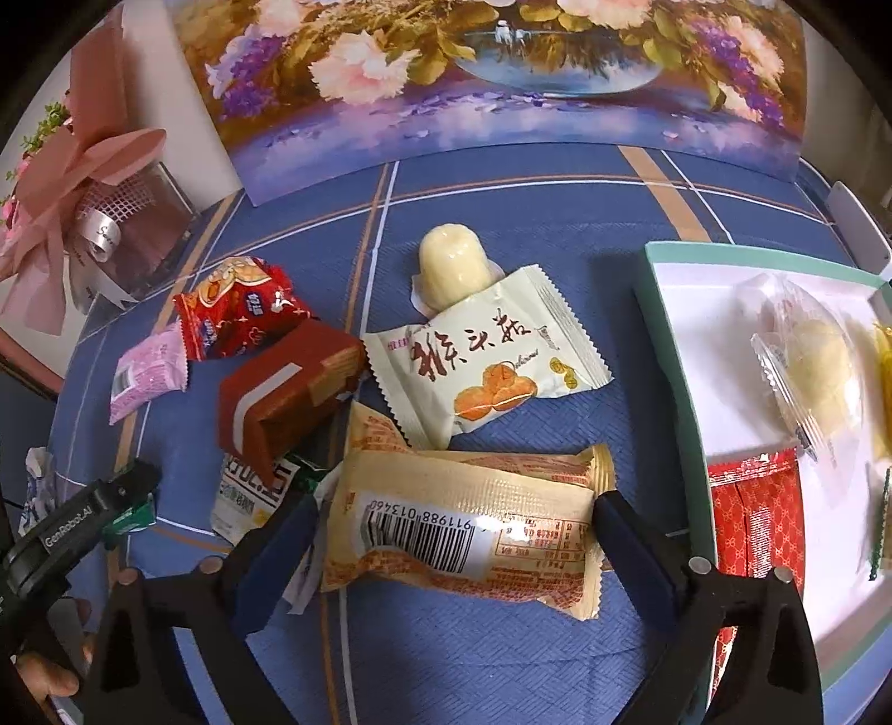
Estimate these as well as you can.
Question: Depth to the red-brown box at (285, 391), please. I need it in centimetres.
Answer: The red-brown box at (285, 391) has a depth from the camera of 12.0 centimetres.

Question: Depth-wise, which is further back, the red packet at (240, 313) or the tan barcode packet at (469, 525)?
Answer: Of the two, the red packet at (240, 313) and the tan barcode packet at (469, 525), the farther is the red packet.

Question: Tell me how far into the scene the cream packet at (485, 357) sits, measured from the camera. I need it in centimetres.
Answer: From the viewpoint of this photo, the cream packet at (485, 357) is 13.1 centimetres away.

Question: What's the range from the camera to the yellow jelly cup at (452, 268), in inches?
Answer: The distance between the lens and the yellow jelly cup at (452, 268) is 5.6 inches.

